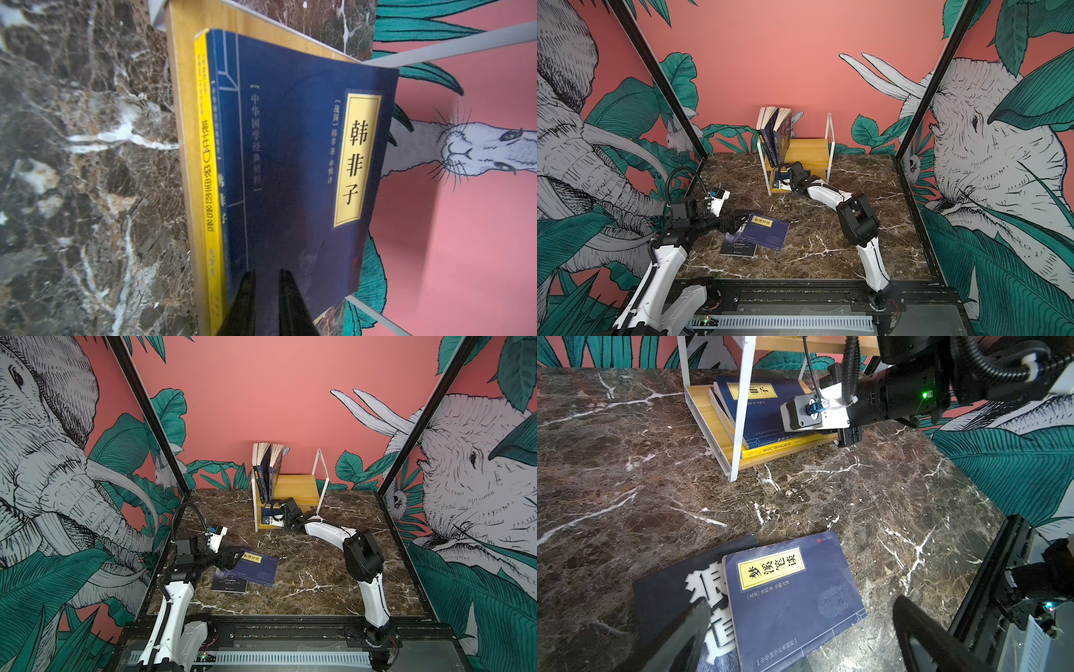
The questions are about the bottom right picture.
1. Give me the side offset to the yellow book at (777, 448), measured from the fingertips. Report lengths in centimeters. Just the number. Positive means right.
-3.6
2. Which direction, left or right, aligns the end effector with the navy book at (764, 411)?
left
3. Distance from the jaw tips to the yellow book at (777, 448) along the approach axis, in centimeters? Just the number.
28.7
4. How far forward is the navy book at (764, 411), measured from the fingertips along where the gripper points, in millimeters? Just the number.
306
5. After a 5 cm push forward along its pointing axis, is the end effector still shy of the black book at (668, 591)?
Yes.
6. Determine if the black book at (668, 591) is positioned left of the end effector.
Yes.
